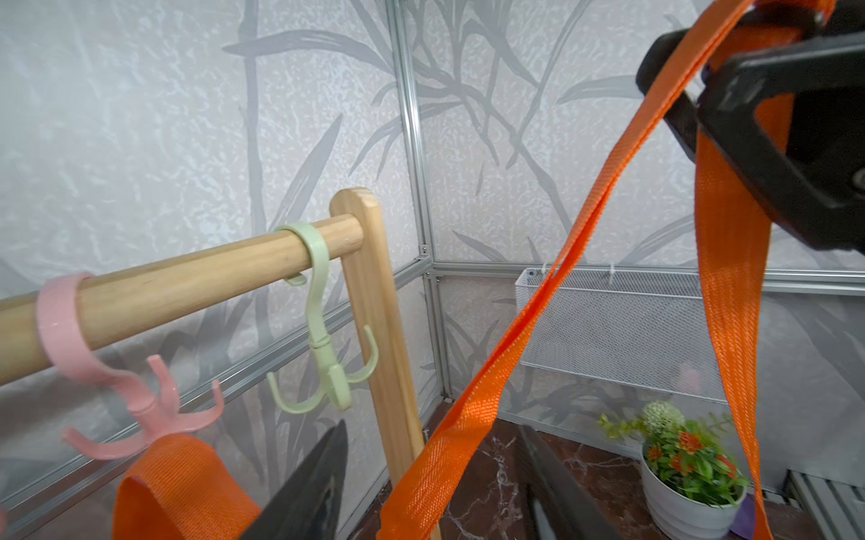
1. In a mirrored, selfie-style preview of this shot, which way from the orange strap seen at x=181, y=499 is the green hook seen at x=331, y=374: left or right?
left
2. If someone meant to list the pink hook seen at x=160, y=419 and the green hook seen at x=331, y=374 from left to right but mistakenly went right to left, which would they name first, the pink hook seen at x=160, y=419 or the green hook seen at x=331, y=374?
the green hook
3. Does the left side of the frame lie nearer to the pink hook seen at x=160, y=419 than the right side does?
yes
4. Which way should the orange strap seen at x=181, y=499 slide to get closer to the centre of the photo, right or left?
right
